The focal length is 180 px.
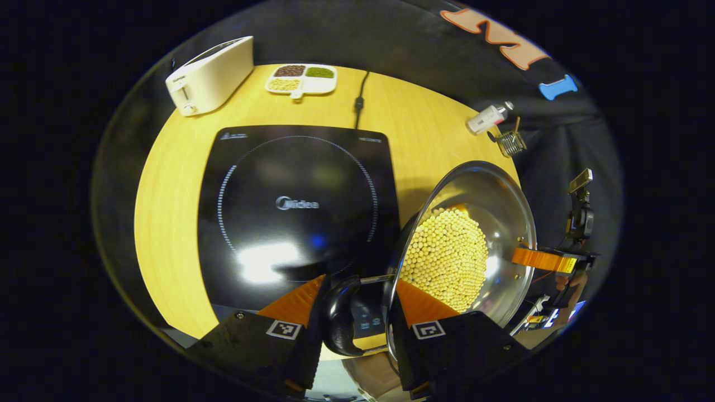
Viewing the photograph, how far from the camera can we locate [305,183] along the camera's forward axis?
209mm

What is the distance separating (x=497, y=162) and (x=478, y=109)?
271mm

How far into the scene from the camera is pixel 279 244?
183 mm

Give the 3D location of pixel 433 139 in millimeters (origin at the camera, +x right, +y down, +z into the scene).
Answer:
(183, -177, 373)

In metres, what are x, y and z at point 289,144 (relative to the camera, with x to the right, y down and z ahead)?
(-0.089, -0.091, 0.213)

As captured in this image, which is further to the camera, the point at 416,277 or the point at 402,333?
the point at 416,277

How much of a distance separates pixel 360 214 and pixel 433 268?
0.382ft

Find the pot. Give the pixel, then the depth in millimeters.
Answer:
[475, 235], 205 millimeters

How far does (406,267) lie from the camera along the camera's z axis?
0.171m

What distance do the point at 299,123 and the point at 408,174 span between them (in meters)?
0.230

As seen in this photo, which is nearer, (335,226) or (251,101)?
(335,226)

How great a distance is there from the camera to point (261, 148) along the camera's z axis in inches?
7.88

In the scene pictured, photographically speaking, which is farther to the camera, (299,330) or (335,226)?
(335,226)

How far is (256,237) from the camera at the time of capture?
177mm

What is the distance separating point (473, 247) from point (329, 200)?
0.206m

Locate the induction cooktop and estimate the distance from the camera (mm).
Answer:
(296,206), 199 mm

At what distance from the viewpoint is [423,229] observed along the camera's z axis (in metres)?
0.185

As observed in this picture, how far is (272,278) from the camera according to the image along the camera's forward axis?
17.0 centimetres

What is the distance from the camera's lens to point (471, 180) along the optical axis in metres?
0.167
